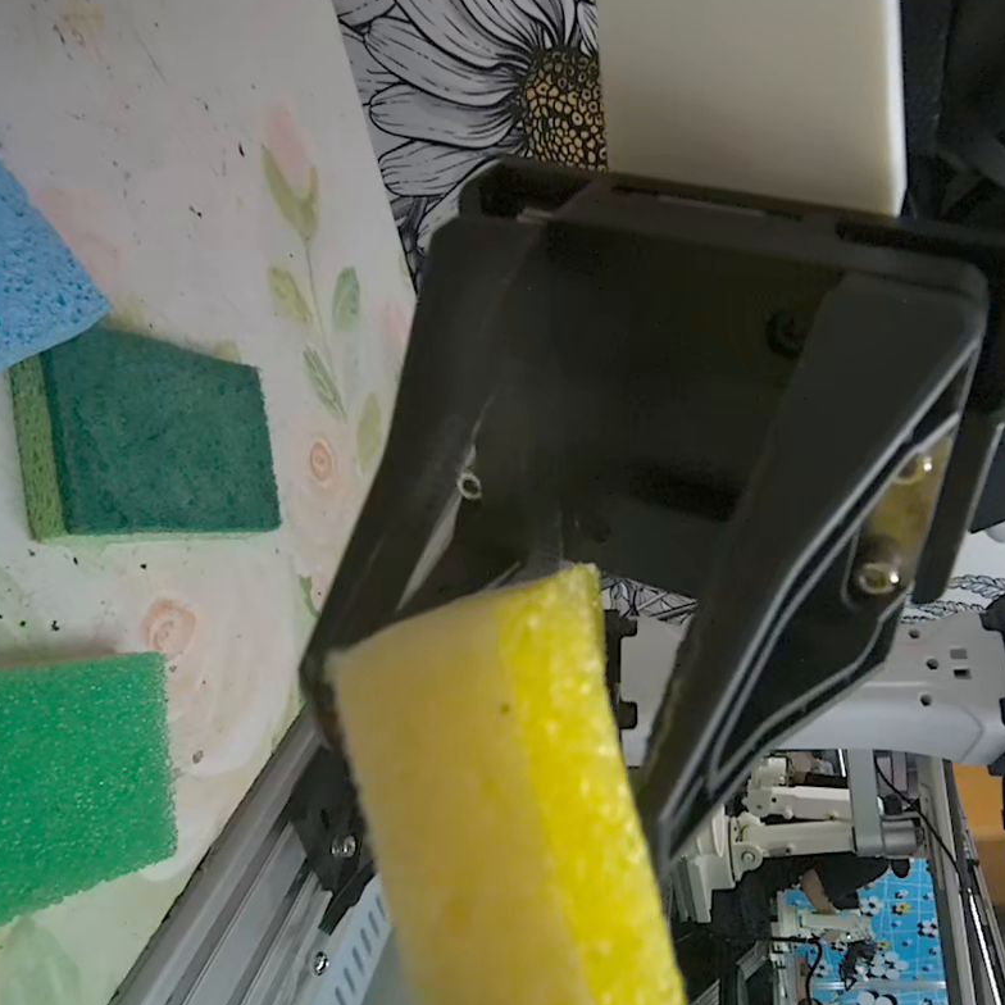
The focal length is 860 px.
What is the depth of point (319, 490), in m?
0.472
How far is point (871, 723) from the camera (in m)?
0.440
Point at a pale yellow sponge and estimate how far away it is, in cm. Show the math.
Location: (556, 819)
Edge pixels: (396, 925), (652, 872)
Size in the image = √((652 − 396)² + (925 − 872)²) = 261 px
Real size ≈ 2.0 cm
Distance from the camera = focal length × real size / size in the image = 860 × 2.0 / 261 = 6.6 cm
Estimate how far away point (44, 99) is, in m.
0.315
